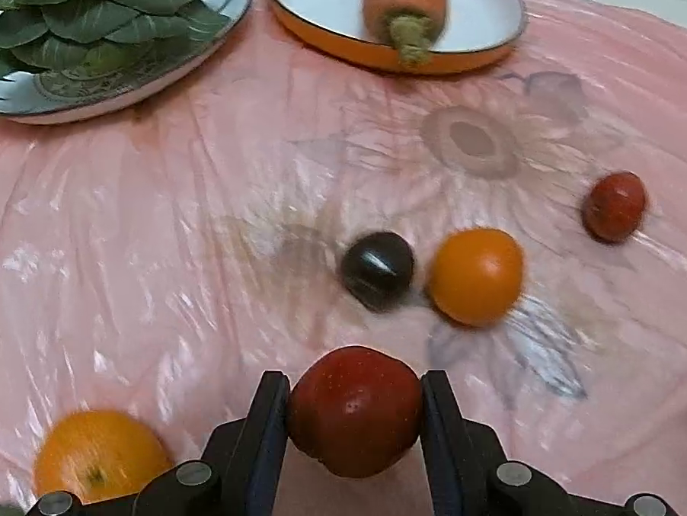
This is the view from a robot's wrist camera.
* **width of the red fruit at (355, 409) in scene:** 1.2 inches
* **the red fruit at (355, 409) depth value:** 4.0 inches
